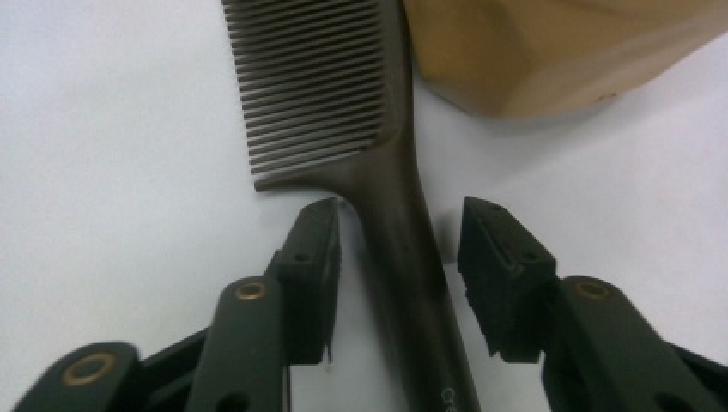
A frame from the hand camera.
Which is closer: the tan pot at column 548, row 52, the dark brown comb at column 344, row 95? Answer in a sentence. From the camera's viewpoint, the closer of the tan pot at column 548, row 52 and the dark brown comb at column 344, row 95 is the tan pot.
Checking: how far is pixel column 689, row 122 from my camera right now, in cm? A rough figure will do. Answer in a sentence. The distance between the lens and pixel column 689, row 122 is 13 cm.
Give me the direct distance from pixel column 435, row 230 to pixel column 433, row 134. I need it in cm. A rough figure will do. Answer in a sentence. distance from pixel column 435, row 230 to pixel column 433, row 134 is roughly 3 cm
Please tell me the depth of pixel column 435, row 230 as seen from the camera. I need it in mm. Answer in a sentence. The camera is separated from pixel column 435, row 230 by 115 mm.
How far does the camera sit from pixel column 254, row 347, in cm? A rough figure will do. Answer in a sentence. In this image, the depth of pixel column 254, row 347 is roughly 5 cm.
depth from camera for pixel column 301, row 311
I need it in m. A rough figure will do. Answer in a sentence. Pixel column 301, row 311 has a depth from the camera of 0.07 m.
